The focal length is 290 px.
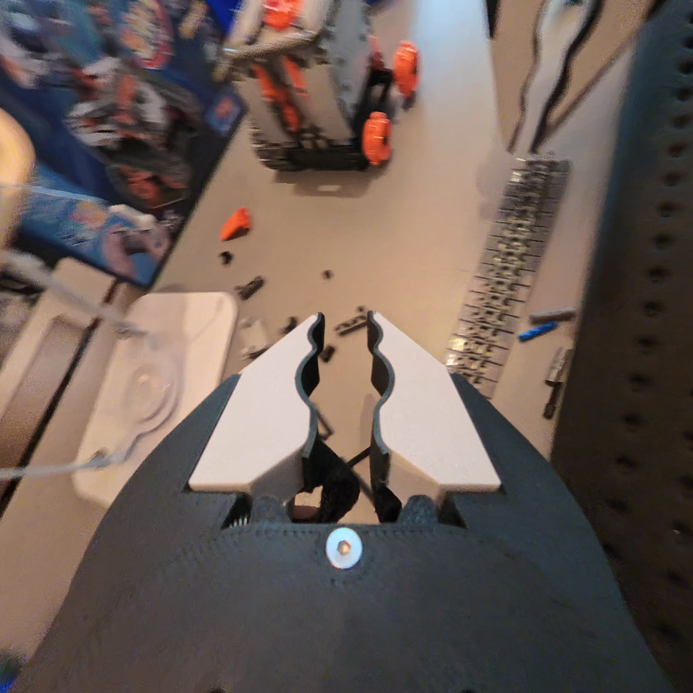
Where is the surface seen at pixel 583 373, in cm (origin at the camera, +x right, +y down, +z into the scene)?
(13.9, 1.6, 17.1)

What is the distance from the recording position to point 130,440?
292mm

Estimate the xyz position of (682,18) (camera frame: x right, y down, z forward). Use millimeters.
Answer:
(231, -225, 200)

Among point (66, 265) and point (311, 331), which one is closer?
point (311, 331)

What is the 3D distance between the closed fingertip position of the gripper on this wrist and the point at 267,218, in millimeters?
230

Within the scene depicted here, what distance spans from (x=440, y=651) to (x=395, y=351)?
0.253ft

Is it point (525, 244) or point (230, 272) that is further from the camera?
point (230, 272)

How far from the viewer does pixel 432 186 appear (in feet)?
0.850

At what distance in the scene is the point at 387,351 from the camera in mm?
105

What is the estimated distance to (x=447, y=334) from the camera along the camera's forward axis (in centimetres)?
21.9

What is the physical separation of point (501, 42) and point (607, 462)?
0.222 metres

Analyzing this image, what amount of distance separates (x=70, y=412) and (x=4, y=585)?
0.596 feet

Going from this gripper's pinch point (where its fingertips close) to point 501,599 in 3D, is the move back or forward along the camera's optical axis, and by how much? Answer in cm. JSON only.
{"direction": "back", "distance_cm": 10.8}

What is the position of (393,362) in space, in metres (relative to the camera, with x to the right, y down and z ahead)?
(0.016, 0.005, 0.100)

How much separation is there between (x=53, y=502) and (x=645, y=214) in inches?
22.68

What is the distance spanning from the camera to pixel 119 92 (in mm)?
285

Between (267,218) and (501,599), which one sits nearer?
(501,599)

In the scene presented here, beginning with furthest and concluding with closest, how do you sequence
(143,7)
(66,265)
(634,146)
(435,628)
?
(66,265), (143,7), (634,146), (435,628)

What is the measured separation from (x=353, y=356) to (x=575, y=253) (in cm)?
17.4

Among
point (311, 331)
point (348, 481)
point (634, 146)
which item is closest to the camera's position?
point (311, 331)

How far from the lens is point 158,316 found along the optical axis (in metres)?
0.337

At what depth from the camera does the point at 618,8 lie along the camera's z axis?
12.8 centimetres

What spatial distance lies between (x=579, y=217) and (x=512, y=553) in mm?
245

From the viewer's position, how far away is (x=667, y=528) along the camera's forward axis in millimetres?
136

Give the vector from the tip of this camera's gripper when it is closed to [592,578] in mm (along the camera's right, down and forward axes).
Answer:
(41, 54, -103)

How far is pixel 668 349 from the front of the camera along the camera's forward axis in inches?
6.07

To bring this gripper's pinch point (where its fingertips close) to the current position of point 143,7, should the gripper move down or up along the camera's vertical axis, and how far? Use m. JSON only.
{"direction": "up", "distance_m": 0.312}
